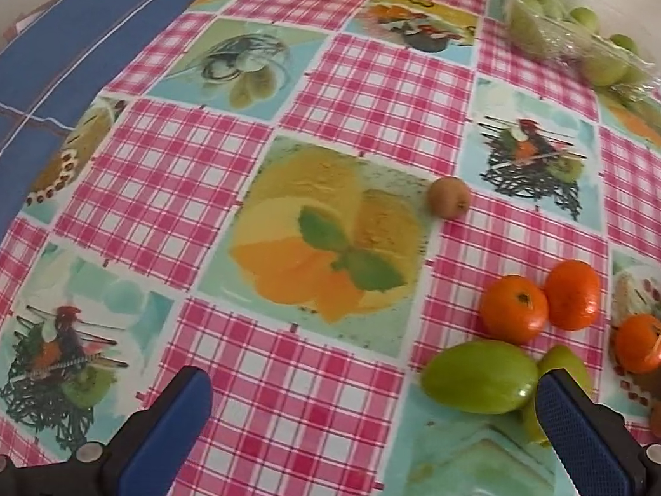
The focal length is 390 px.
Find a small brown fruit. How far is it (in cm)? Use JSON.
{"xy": [446, 195], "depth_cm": 21.4}
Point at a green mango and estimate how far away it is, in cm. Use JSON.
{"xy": [478, 376], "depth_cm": 16.4}
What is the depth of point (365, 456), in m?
0.17
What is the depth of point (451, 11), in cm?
34.8
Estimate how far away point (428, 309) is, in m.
0.21
